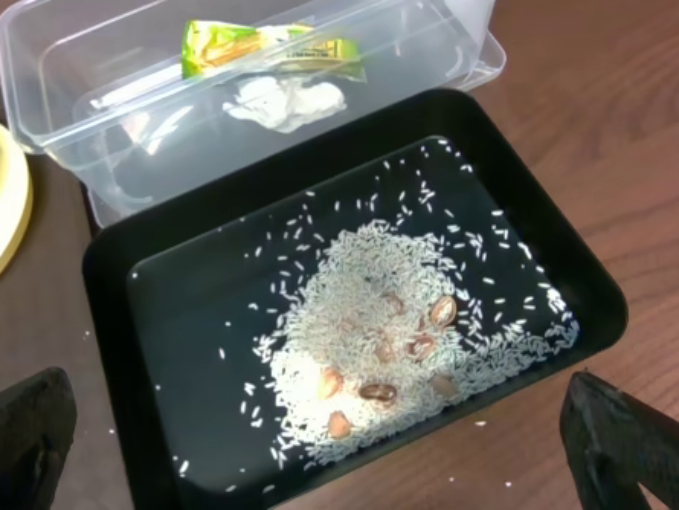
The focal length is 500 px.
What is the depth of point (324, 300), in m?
0.308
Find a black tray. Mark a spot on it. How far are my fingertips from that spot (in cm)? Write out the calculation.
Where the fingertips would meet: pixel (310, 415), depth ≈ 9.5 cm
Black tray: pixel (165, 309), depth ≈ 32.0 cm
Forward = object depth - fingertip depth = 32.0 - 9.5 = 22.5 cm
Right of the fingertips ≈ -9.4 cm
Down from the fingertips ≈ 1.4 cm
Total distance = sqrt(forward^2 + right^2 + down^2) = sqrt(22.5^2 + (-9.4)^2 + 1.4^2) = 24.4 cm
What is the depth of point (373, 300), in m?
0.303
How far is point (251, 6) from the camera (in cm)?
38.6
